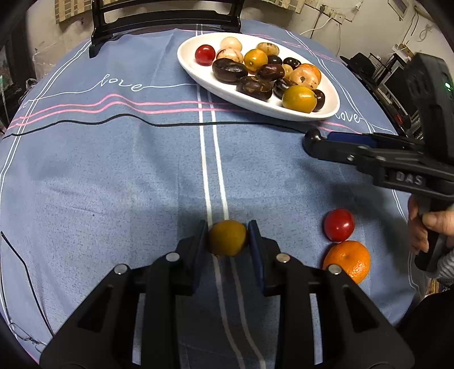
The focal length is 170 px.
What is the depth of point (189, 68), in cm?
15.9
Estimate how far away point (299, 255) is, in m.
0.13
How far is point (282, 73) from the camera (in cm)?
19.6
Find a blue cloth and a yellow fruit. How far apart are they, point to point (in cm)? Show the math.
Blue cloth: pixel (90, 199), depth ≈ 11.3 cm
Yellow fruit: pixel (227, 235), depth ≈ 10.8 cm
Difference in the image plane ≈ 11.6 cm
Depth difference = 11.3 − 10.8 = 0.5 cm
Straight-line distance = √(difference in the image plane² + depth difference²) = √(11.6² + 0.5²) = 11.6 cm
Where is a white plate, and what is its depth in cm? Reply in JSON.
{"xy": [331, 101], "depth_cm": 21.1}
